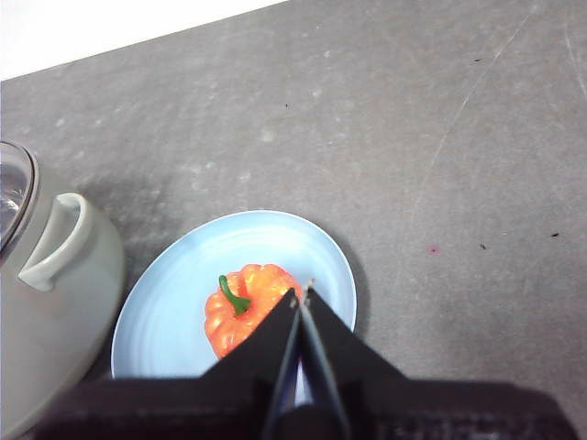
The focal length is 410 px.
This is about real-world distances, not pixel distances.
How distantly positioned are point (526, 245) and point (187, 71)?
1.709 feet

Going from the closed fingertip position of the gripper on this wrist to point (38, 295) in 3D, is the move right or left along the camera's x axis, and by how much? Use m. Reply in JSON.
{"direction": "left", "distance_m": 0.177}

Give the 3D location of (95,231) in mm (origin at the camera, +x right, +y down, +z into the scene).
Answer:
(-169, 11, 342)

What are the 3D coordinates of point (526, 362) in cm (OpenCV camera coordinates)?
(14.6, 9.3, 26.9)

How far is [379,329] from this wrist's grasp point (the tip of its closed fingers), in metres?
0.193

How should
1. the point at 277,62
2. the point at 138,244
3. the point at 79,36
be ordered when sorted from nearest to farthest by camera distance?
1. the point at 138,244
2. the point at 277,62
3. the point at 79,36

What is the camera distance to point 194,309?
358mm

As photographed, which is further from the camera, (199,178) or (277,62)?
(277,62)

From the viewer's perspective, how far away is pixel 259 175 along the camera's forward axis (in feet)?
1.458

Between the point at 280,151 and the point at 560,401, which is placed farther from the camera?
the point at 280,151

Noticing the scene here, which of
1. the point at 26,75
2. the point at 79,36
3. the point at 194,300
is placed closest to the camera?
the point at 194,300

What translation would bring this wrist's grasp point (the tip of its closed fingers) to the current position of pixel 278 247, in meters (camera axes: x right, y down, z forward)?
(-0.020, 0.000, 0.237)

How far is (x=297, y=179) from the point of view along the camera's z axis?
426 mm

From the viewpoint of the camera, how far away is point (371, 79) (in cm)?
49.3

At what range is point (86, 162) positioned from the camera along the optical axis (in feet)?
1.796

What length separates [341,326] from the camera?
101 millimetres

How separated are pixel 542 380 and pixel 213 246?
0.906 feet

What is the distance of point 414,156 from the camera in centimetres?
40.2

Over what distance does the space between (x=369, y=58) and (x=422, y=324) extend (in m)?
0.355

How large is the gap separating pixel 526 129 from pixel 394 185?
131mm

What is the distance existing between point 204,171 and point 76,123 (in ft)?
0.920

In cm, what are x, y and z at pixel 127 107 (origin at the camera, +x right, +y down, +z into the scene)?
(-25.4, -16.2, 60.7)

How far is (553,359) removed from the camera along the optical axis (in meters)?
0.266

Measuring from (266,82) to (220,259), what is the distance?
0.915 feet

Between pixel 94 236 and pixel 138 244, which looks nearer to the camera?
pixel 94 236

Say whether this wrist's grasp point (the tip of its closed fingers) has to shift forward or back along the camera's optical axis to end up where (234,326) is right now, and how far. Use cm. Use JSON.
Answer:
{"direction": "forward", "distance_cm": 14.3}

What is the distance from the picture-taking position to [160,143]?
0.529 m
